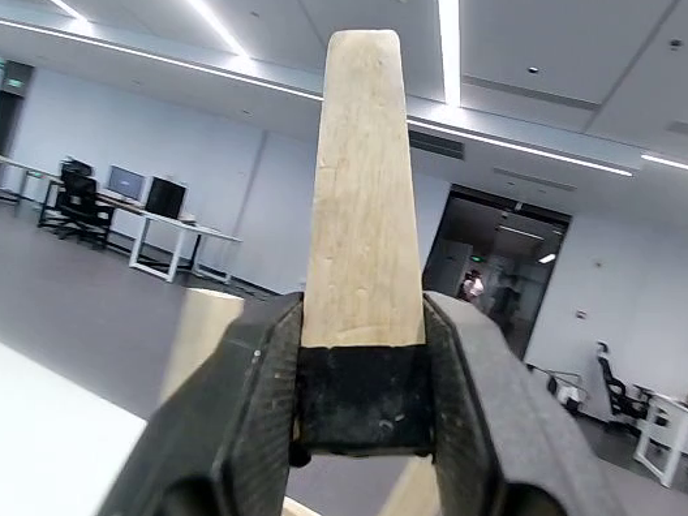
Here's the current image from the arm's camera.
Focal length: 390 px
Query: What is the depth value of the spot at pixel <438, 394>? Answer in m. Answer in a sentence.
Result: Along the camera's viewing axis, the spot at pixel <438, 394> is 0.074 m out.
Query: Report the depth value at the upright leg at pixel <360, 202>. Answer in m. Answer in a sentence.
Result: The distance between the lens and the upright leg at pixel <360, 202> is 0.103 m.
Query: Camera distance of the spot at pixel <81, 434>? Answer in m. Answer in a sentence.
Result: Relative to the camera, the spot at pixel <81, 434> sits at a depth of 0.452 m.
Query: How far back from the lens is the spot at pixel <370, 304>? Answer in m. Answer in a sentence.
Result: From the viewpoint of this photo, the spot at pixel <370, 304> is 0.088 m away.
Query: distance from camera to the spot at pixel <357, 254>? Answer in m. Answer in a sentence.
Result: The spot at pixel <357, 254> lies at roughly 0.095 m from the camera.
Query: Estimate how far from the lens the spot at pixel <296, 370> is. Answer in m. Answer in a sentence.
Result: Seen from the camera, the spot at pixel <296, 370> lies at a depth of 0.080 m.
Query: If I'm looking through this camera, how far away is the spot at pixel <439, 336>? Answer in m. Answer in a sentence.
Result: The spot at pixel <439, 336> is at a depth of 0.075 m.
